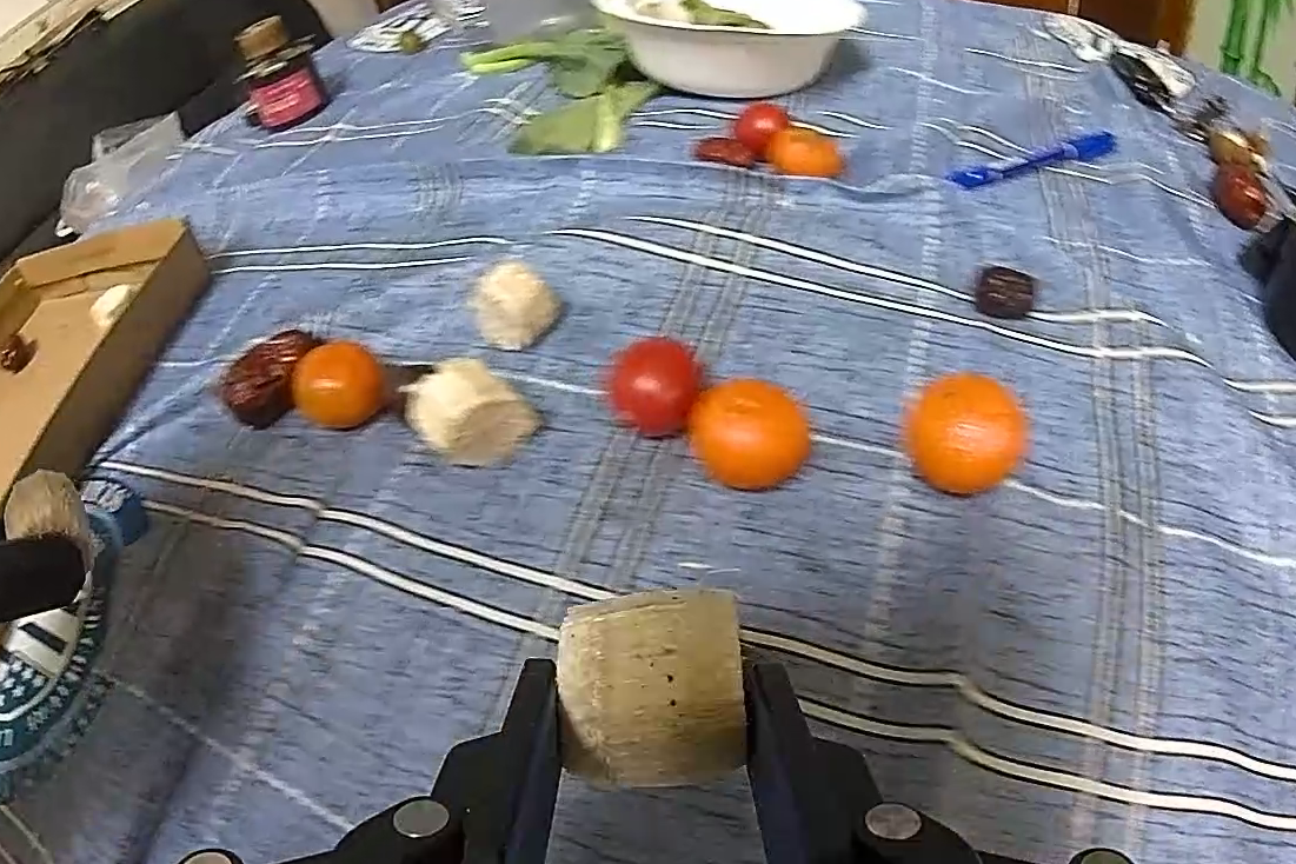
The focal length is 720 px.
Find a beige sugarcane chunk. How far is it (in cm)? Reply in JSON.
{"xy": [648, 666], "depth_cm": 10.6}
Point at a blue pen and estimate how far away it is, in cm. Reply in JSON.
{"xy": [1092, 145], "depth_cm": 30.2}
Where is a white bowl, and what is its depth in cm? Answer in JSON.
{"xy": [688, 55], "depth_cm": 32.9}
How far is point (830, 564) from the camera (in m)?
0.193
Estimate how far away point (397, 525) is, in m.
0.220
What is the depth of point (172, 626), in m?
0.207
